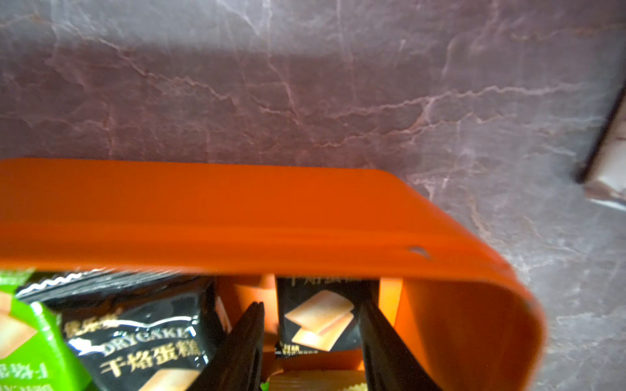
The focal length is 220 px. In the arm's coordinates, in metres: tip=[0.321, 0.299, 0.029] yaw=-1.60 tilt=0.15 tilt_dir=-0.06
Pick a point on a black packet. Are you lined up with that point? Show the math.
Black packet: at (322, 314)
Spot straight below the gripper: (310, 314)
Offset right in the image: about 0.005 m
Offset up in the image: about 0.000 m
Image right, in the arm's axes = (cos(yaw), sin(yaw)) = (cos(-1.60), sin(-1.60)) = (-0.029, -1.000)
Image up, in the arm's axes = (-sin(yaw), cos(yaw)) = (1.000, -0.029)
Move = offset right * image right + offset up * image up = 0.005 * (-0.029, -1.000) + 0.000 * (1.000, -0.029) = (0.000, -0.005) m
Target = tip + move = (0.321, 0.299) + (0.000, -0.005) = (0.321, 0.294) m
Distance to move = sqrt(0.000^2 + (-0.005)^2) = 0.005 m
Lined up (within 0.02 m)? 0.005 < 0.02, so yes
